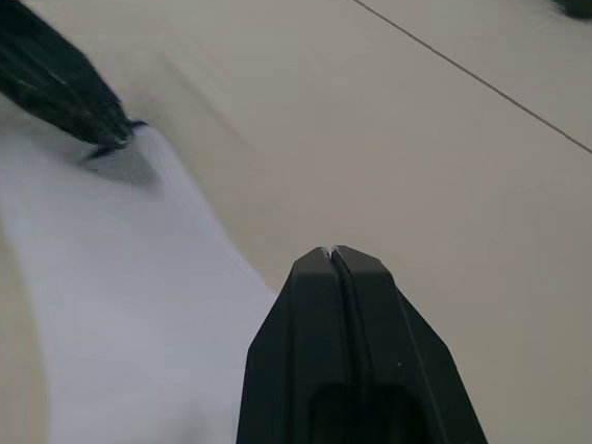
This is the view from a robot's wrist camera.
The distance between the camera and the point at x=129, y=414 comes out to 13.2 cm.
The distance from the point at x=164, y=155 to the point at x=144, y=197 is 3.0 cm.
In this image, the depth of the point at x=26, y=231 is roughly 17.5 cm.
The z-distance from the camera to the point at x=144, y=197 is 19.1 cm.
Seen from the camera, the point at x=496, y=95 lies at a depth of 27.9 cm.
